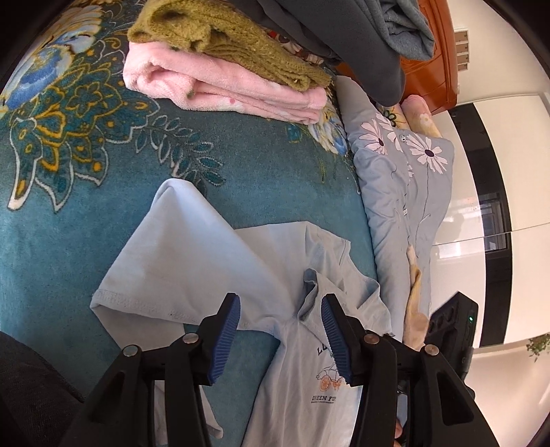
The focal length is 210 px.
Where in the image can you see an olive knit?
[223, 37]

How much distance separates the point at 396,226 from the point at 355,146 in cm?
22.1

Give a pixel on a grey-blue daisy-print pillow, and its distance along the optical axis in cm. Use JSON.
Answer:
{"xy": [405, 178], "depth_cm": 57.7}

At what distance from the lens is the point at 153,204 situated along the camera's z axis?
5.40 inches

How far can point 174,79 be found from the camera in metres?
0.14

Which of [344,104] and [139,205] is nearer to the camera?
[139,205]

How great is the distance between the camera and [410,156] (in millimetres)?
691

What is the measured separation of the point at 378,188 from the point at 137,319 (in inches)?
19.36

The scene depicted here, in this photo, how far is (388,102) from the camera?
21.8 centimetres

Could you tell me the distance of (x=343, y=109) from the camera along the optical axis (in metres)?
0.46

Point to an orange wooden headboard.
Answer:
(426, 68)

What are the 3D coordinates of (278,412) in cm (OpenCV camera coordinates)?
(-0.1, 19.4, 18.2)

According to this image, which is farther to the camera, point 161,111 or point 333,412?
point 333,412

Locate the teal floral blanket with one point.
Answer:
(68, 206)

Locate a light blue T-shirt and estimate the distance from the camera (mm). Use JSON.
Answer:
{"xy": [192, 247], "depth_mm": 155}

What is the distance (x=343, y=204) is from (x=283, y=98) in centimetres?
23.5

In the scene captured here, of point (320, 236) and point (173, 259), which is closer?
point (173, 259)

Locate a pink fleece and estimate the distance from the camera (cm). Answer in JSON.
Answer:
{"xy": [223, 86], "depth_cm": 17.0}

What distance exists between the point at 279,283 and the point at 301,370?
0.407 ft

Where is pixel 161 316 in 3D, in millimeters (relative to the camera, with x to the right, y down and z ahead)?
(-77, 50, 118)

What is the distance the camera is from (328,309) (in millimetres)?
104

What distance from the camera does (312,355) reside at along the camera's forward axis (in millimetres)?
256

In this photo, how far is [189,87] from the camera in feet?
0.50
